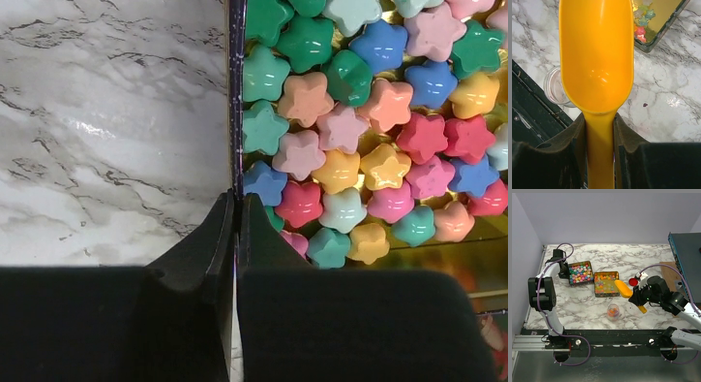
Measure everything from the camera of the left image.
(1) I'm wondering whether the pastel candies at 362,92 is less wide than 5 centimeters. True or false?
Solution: True
